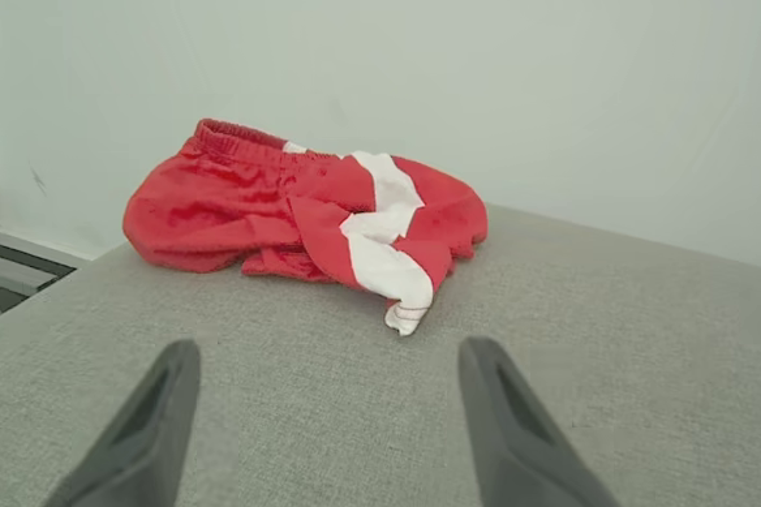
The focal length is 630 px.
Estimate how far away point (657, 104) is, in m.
0.615
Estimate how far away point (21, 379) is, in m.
0.308
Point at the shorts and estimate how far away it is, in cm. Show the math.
Location: (296, 217)
Edges: (149, 175), (457, 261)
Apparent size = sqrt((457 - 149)**2 + (261 - 175)**2) = 320 px
True size ~ 20.9 cm
Depth = focal length * true size / apparent size = 630 * 20.9 / 320 = 41.1 cm
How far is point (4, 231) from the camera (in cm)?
102.0
